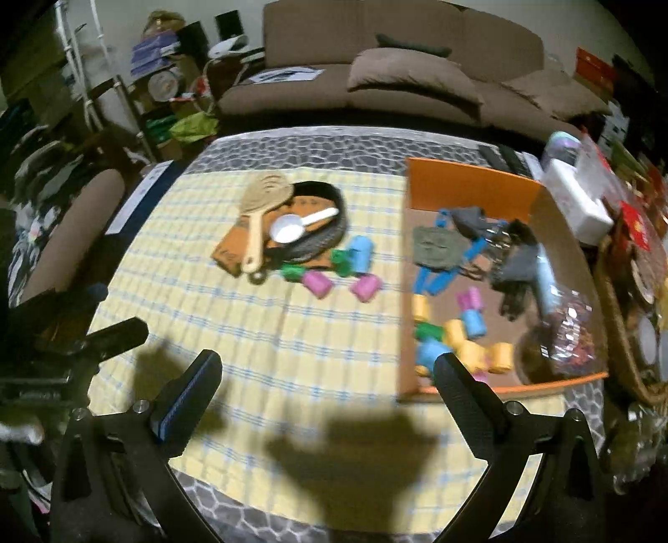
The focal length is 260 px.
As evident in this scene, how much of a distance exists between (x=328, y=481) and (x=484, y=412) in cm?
21.6

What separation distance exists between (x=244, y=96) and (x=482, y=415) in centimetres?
126.1

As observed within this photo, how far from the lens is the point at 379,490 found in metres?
0.189

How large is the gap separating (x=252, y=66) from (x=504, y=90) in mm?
1408

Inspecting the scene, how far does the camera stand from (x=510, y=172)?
43.1 centimetres

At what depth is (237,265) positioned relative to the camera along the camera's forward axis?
1.066 ft

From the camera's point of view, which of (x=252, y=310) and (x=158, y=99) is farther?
(x=158, y=99)

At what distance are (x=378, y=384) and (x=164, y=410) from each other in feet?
0.758

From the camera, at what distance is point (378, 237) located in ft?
1.190

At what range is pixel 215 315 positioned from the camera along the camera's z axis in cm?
31.2

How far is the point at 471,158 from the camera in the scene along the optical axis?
468mm

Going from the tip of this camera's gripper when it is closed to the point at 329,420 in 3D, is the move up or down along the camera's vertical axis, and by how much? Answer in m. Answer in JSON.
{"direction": "down", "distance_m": 0.112}

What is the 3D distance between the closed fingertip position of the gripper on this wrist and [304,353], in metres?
0.162

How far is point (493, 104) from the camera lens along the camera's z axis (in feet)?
2.413

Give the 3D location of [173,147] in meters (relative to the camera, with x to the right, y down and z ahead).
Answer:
(-0.941, -0.793, 1.211)

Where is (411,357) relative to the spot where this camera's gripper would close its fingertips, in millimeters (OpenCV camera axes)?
(66, 27, 62)

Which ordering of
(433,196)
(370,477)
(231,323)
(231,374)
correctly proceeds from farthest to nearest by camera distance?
(433,196), (231,323), (231,374), (370,477)

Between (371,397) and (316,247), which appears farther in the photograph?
(316,247)

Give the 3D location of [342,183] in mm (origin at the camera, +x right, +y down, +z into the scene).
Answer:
(26, -167, 433)

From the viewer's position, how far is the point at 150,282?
0.354 meters

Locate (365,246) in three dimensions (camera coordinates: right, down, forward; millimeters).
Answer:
(46, -39, 320)

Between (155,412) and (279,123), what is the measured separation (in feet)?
3.908

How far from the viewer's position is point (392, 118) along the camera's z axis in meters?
0.869

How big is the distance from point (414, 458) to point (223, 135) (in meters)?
1.440

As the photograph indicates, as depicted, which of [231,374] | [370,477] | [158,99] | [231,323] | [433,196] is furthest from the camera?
[158,99]

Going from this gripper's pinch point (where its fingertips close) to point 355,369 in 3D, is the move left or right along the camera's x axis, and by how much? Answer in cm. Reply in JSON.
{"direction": "right", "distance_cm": 2.9}
